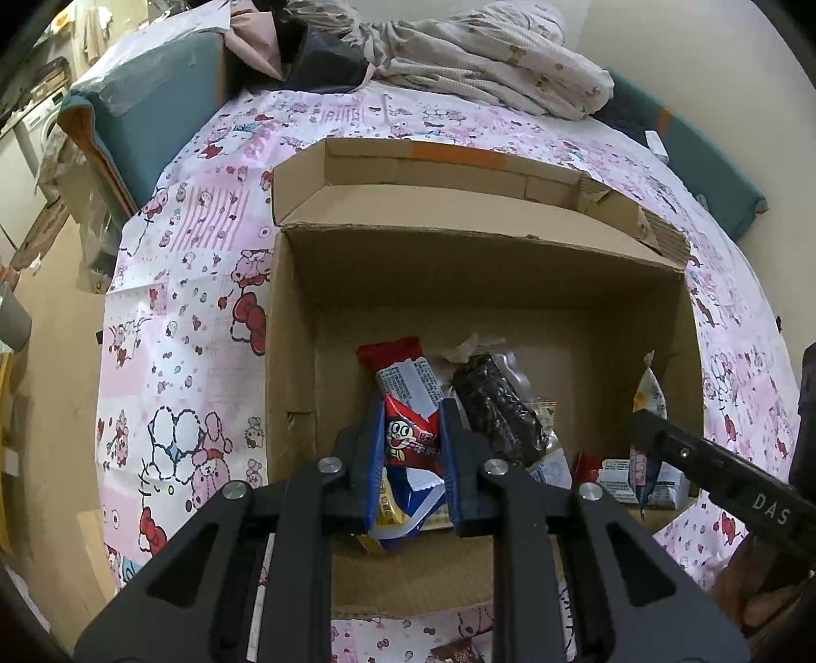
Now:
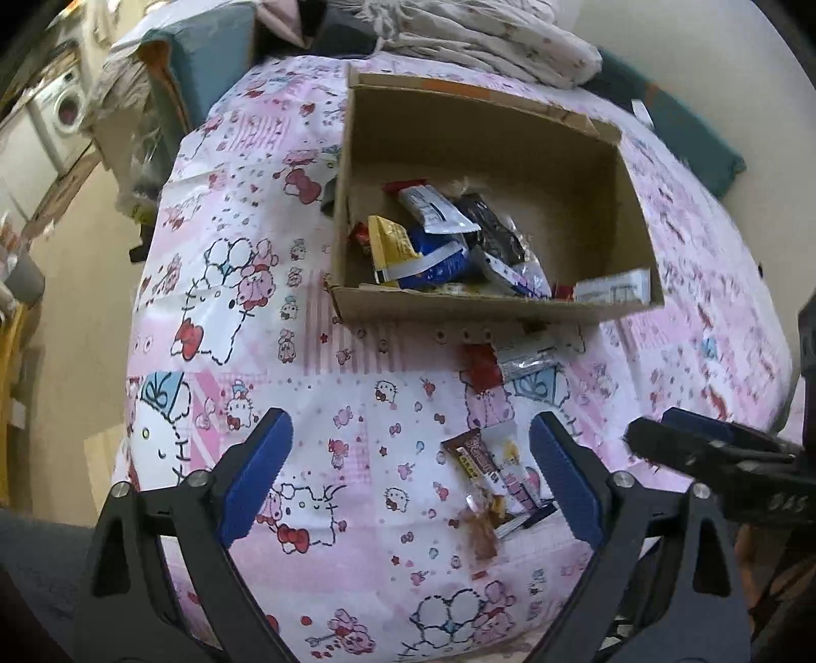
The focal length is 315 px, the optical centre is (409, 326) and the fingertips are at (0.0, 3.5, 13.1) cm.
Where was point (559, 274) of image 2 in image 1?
[582, 439]
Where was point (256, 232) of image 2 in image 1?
[202, 400]
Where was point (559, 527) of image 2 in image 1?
out of view
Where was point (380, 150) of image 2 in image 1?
[349, 291]
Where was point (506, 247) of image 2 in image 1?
[523, 437]
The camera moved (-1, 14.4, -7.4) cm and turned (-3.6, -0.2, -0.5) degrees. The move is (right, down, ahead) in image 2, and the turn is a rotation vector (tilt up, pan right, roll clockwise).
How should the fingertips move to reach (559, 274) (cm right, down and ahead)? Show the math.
Same point in image 1: (582, 439)
Lens distortion: too large to triangulate
Depth by eye ≈ 31.2 cm
Right of the camera ≈ 16.3 cm
Down from the camera ≈ -5.7 cm
Offset = (right, down, depth) − fingertips = (16.3, -5.7, 31.2) − (0.0, 3.5, 13.1) = (16.3, -9.2, 18.1) cm
Would the fingertips close on that exact spot? no
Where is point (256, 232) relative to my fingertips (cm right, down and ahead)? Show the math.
Same point in image 1: (202, 400)
Lens distortion: too large to triangulate
Depth by eye ≈ 29.1 cm
Right of the camera ≈ -16.1 cm
Down from the camera ≈ -9.9 cm
Offset = (right, down, depth) − fingertips = (-16.1, -9.9, 29.1) − (0.0, 3.5, 13.1) = (-16.1, -13.4, 16.0) cm
Would the fingertips close on that exact spot? no
